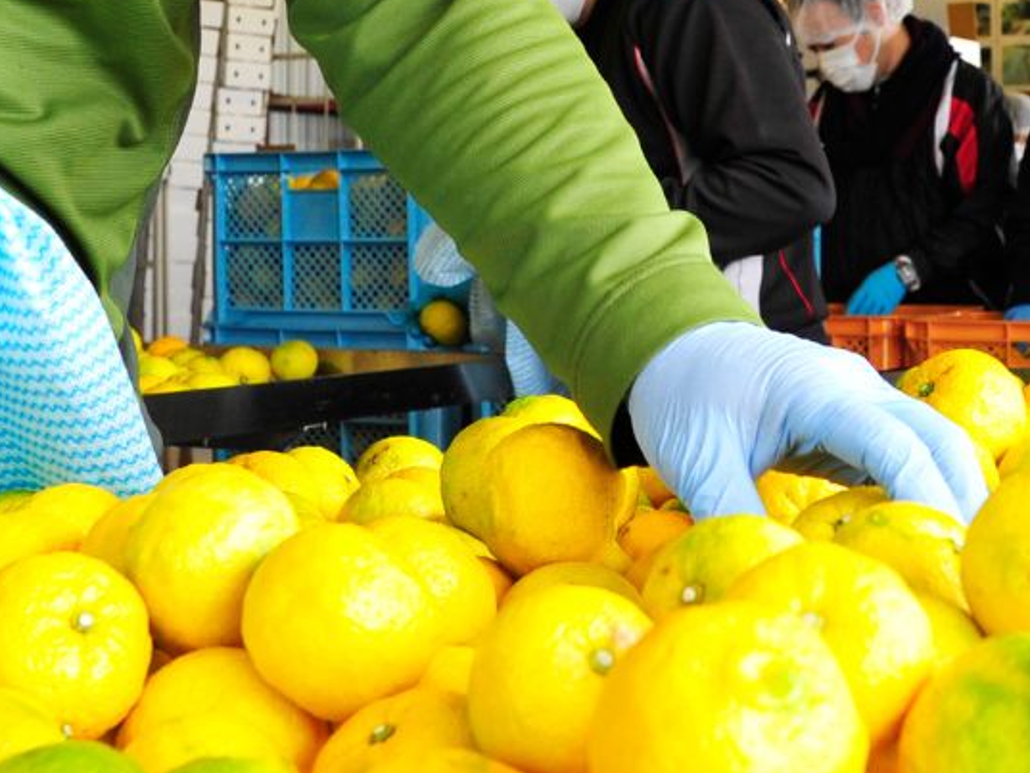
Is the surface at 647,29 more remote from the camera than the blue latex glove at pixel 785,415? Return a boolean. true
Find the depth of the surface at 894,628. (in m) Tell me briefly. 1.01 m or so.
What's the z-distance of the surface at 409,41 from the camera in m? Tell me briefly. The camera is 1.45 m from the surface at 409,41.
